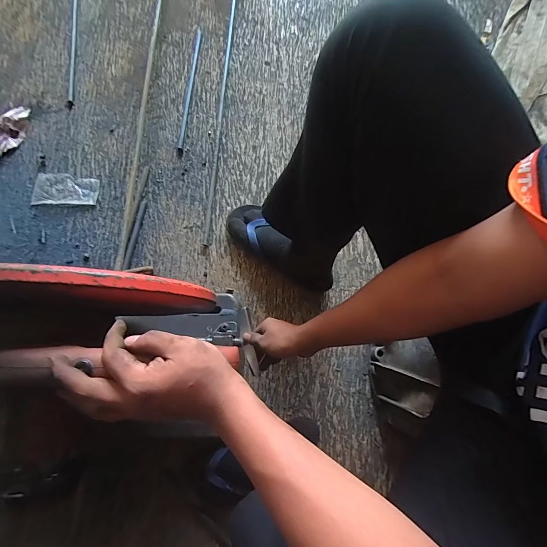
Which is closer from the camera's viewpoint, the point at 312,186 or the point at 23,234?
the point at 312,186

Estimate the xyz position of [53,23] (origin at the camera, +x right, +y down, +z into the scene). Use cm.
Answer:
(-57.3, -65.0, 82.7)

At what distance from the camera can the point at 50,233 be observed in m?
0.70

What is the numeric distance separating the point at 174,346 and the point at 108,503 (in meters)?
0.49

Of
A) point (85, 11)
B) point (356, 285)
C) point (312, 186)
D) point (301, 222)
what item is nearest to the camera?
point (312, 186)

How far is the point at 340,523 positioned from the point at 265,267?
510 mm

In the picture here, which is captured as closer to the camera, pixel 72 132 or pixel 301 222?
pixel 301 222

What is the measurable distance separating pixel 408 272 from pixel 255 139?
0.57 meters

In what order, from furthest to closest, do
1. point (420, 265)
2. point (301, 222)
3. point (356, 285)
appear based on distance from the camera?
point (356, 285) → point (301, 222) → point (420, 265)

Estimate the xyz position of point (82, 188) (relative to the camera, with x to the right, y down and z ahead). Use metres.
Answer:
(-0.436, -0.192, 0.725)

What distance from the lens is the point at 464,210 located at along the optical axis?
405mm

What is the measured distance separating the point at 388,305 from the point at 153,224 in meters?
0.55

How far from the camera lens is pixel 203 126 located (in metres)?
0.76

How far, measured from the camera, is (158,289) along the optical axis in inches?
13.62

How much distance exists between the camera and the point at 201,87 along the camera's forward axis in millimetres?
786

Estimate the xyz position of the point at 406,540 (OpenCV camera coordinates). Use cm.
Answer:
(8.5, 17.1, 20.4)

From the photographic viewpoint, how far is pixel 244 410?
264 mm

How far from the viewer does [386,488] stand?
1.936ft

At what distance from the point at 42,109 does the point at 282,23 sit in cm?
63.6

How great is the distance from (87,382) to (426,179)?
0.42 metres

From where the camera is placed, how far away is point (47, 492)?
0.34 meters

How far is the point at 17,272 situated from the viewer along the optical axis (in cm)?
28.2

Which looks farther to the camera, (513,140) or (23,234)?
(23,234)
